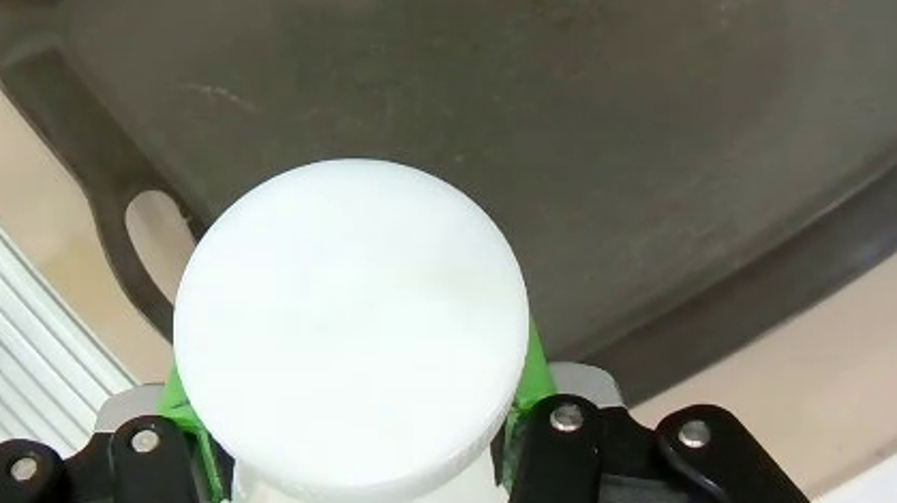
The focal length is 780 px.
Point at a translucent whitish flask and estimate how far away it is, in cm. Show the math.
Pixel: (352, 313)
Edge pixels: (185, 386), (517, 386)
Apparent size = 517 - 185 = 332 px
True size: about 4.6 cm
Depth = focal length * true size / apparent size = 780 * 4.6 / 332 = 10.8 cm
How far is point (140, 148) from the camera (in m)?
0.325
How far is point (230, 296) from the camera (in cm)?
10.8
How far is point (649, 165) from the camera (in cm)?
27.4
